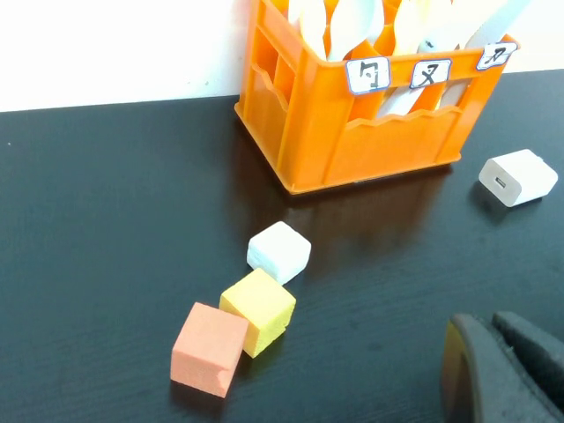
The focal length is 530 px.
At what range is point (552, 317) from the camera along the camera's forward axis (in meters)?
0.436

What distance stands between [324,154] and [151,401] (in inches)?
9.63

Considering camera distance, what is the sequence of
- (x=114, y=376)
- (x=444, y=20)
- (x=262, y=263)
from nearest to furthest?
1. (x=114, y=376)
2. (x=262, y=263)
3. (x=444, y=20)

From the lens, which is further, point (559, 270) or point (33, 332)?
point (559, 270)

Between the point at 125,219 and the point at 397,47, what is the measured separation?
278 mm

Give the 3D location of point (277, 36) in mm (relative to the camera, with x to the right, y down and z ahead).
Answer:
(-1, -155, 453)

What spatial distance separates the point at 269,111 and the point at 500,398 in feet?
1.432

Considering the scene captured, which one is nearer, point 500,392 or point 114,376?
point 500,392

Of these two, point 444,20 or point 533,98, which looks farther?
point 533,98

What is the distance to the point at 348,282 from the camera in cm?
42.6

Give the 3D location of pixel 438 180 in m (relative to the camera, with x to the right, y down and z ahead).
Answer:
(0.163, -0.040, 0.547)

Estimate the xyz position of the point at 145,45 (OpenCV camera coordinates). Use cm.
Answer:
(-13.0, -17.0, 52.4)

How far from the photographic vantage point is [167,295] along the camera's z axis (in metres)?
0.387

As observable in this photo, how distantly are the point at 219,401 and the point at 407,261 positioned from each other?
205 mm

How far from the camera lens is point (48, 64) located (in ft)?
1.640

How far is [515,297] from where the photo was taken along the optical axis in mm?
446

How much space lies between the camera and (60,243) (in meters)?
0.405

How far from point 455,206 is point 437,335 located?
16.2 centimetres

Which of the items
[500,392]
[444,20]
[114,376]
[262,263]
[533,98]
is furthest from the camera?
[533,98]

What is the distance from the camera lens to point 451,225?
499mm

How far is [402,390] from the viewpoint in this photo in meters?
0.364

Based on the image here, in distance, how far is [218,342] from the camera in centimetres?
32.2

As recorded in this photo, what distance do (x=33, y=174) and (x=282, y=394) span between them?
11.05 inches
